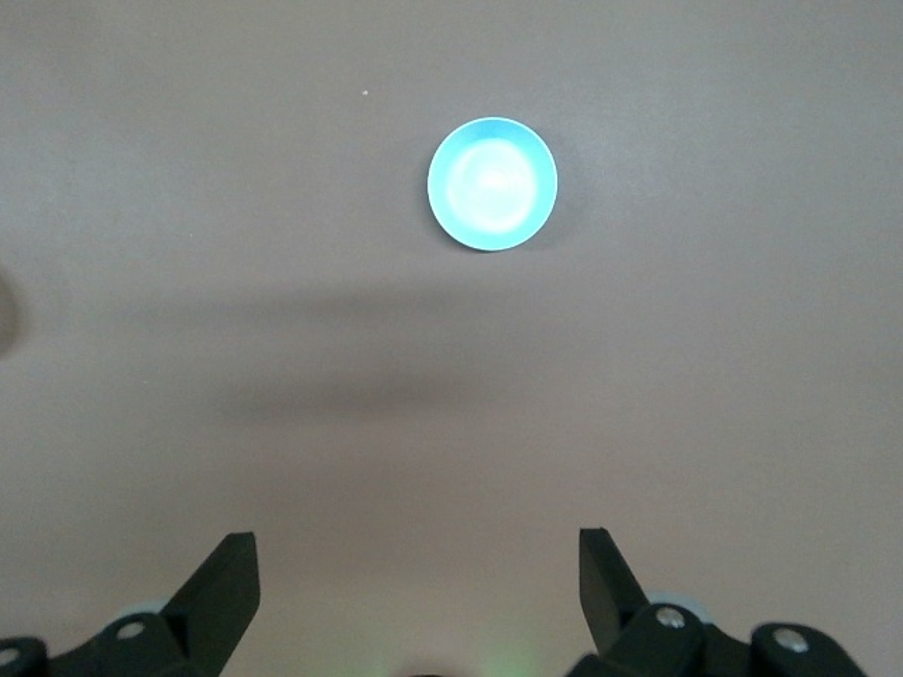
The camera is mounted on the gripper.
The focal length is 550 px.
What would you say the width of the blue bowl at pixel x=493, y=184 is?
about 0.126 m
